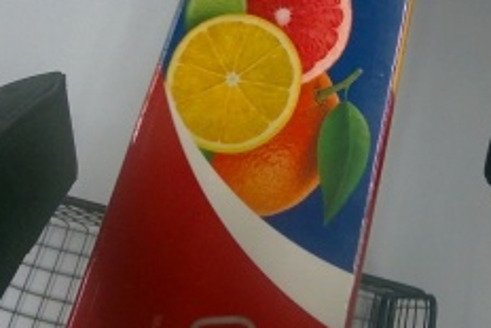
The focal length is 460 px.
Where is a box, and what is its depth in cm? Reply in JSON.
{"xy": [225, 265], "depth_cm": 9.3}
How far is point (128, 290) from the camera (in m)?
0.09
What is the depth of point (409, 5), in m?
0.11
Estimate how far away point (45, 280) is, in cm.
26.7
